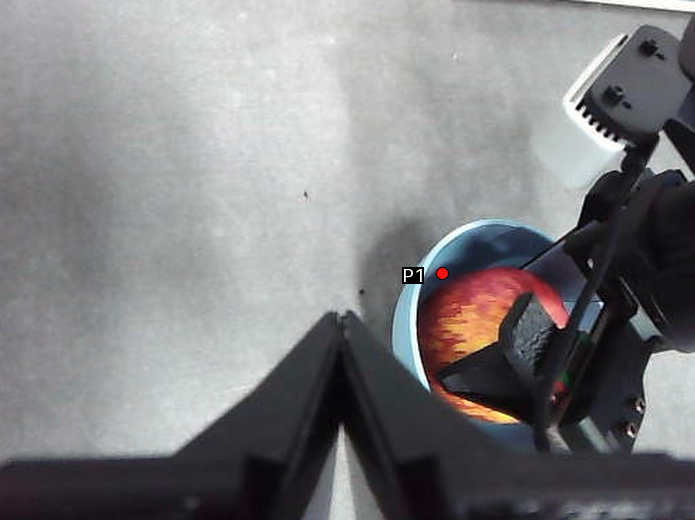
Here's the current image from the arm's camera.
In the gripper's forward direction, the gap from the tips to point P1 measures 18.7 centimetres.
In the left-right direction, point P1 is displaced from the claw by 5.2 centimetres to the right.
